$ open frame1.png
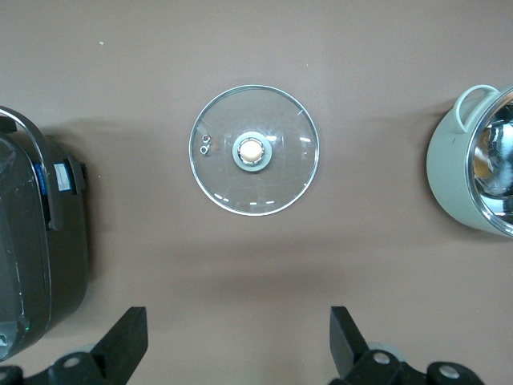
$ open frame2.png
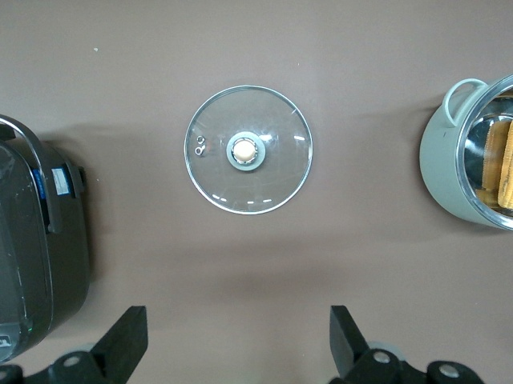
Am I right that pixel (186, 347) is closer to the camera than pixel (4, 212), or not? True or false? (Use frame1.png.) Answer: false
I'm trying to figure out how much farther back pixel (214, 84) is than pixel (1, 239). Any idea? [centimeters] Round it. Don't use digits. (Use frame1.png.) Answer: seventeen centimetres
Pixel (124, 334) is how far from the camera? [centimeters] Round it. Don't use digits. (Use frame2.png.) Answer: twelve centimetres
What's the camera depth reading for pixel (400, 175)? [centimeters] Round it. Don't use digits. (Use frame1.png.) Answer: fifty-eight centimetres
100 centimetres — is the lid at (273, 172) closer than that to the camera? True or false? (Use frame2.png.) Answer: true
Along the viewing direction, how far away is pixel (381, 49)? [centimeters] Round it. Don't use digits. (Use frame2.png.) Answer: fifty-six centimetres
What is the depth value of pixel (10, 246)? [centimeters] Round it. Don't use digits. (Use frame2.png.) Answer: forty-two centimetres
